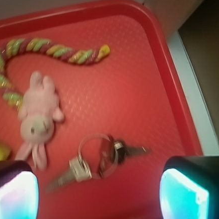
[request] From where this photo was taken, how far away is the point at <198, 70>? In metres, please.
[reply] 0.316
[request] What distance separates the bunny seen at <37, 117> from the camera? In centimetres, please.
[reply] 22.2
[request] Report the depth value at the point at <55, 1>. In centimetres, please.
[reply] 24.6
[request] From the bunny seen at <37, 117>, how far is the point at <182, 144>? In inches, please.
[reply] 9.1
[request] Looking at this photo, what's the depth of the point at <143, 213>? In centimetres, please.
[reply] 24.4
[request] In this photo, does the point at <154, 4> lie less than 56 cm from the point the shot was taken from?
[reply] Yes.
